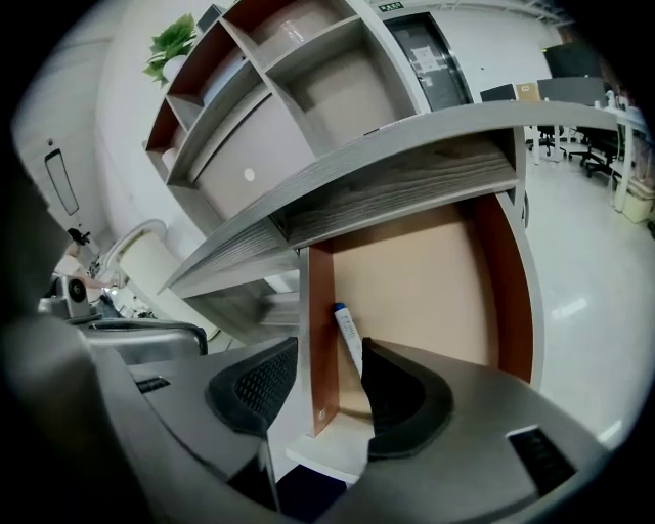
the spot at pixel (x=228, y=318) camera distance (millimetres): 609
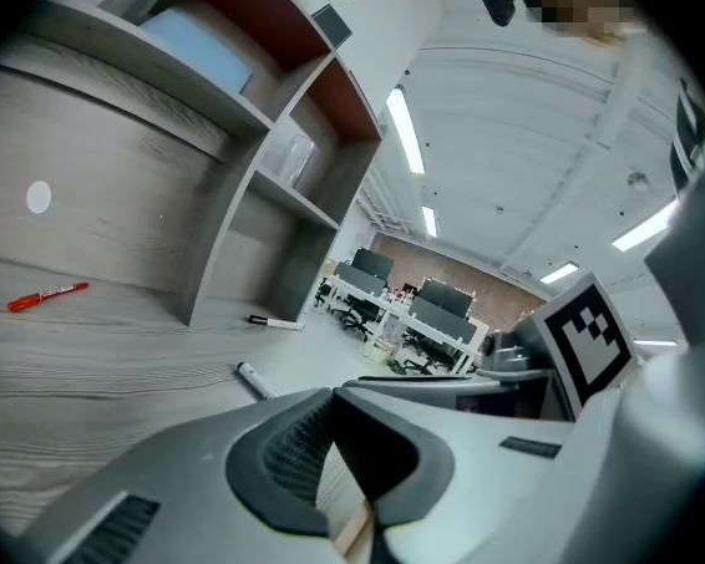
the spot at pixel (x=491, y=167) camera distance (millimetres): 1881
